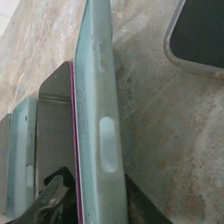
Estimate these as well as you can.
pointing line of jaws within 5 cm of the dark phone seen at x=213, y=30
Return a boolean. False
sideways + vertical offset from gripper axis to the upright case seen at x=98, y=116 Right 0.2 cm, then up 3.8 cm.
In the direction the fingers point, how far is the dark phone seen at x=213, y=30 ahead of the jaws? 1.9 cm.
